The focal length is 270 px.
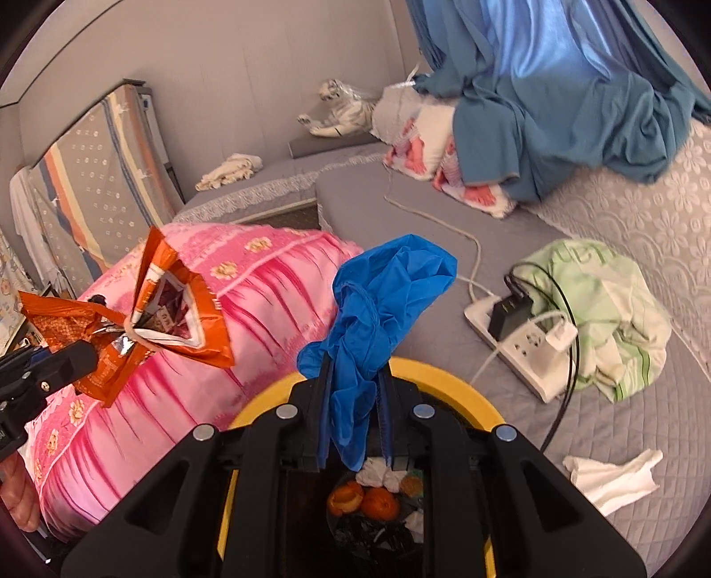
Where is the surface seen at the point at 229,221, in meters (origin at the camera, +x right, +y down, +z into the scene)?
(-0.725, -0.389, 1.421)

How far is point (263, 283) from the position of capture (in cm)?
37.7

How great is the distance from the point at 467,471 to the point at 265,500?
4.8 centimetres

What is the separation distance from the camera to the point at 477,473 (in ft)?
0.20

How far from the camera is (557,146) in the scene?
1.578 ft

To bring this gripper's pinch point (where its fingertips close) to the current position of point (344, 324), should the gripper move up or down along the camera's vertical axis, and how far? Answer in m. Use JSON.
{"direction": "up", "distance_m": 0.022}

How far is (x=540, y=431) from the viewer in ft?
0.81

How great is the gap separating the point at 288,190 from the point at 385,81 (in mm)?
1564

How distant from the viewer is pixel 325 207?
1019 millimetres

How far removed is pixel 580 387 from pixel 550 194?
629 mm

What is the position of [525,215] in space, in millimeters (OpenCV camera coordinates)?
(524, -227, 705)

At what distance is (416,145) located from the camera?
104.9cm

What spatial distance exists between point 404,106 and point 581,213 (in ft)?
4.62

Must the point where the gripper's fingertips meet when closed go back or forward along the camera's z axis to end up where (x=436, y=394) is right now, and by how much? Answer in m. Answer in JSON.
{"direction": "forward", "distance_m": 0.108}

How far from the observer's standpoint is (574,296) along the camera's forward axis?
0.32 m

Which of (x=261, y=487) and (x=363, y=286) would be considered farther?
(x=363, y=286)

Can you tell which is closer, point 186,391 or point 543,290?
point 186,391

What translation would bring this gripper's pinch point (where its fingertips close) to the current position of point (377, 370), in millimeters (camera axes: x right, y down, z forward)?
(7, -6, -31)

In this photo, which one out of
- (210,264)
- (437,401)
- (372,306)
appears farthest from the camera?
(210,264)

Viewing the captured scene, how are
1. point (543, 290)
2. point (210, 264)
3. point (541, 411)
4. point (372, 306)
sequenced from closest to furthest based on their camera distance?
point (372, 306), point (541, 411), point (543, 290), point (210, 264)

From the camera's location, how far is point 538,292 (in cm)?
36.9

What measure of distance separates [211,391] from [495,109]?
99.7 centimetres

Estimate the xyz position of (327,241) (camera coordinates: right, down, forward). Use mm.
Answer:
(-51, -85, 482)

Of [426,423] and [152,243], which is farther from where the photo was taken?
[152,243]

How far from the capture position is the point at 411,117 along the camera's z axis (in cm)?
112.7

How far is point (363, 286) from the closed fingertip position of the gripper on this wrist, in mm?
39
